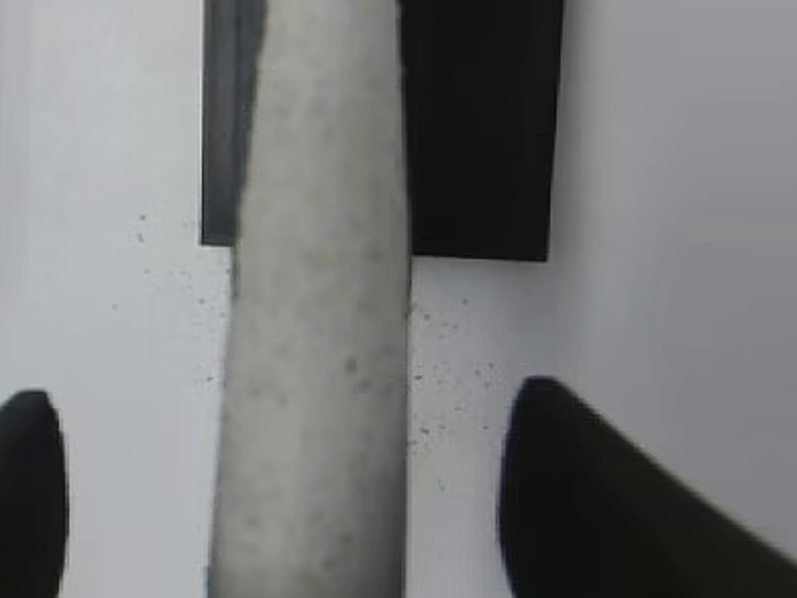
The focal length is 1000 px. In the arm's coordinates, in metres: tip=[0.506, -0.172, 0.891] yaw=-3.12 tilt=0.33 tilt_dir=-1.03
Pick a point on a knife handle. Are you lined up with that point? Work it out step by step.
Knife handle: pixel (312, 337)
Going straight down, the gripper lands at: (285, 468)
Gap right in the image ≈ 0.007 m
Gap up in the image ≈ 0.023 m
Image right, in the arm's axes = (cos(yaw), sin(yaw)) = (cos(-3.12), sin(-3.12)) = (-1.000, -0.022)
Image up, in the arm's axes = (-sin(yaw), cos(yaw)) = (0.022, -1.000)
Move = gap right · image right + gap up · image up = 0.007 · (-1.000, -0.022) + 0.023 · (0.022, -1.000) = (-0.006, -0.023) m
Target = tip + move = (0.506, -0.172) + (-0.006, -0.023) = (0.500, -0.195) m
Distance to move = √((-0.006)² + (-0.023)²) = 0.024 m
Lined up (within 0.02 m)? 0.024 ≥ 0.02, so no
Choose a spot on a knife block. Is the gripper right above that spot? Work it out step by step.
Knife block: pixel (488, 33)
Going straight down, the gripper lands at: (285, 468)
Gap right in the image ≈ 0.027 m
Gap up in the image ≈ 0.059 m
Image right, in the arm's axes = (cos(yaw), sin(yaw)) = (cos(-3.12), sin(-3.12)) = (-1.000, -0.022)
Image up, in the arm's axes = (-sin(yaw), cos(yaw)) = (0.022, -1.000)
Move = gap right · image right + gap up · image up = 0.027 · (-1.000, -0.022) + 0.059 · (0.022, -1.000) = (-0.026, -0.060) m
Target = tip + move = (0.506, -0.172) + (-0.026, -0.060) = (0.480, -0.232) m
Distance to move = √((-0.026)² + (-0.060)²) = 0.065 m
Lined up (within 0.02 m)? 0.065 ≥ 0.02, so no
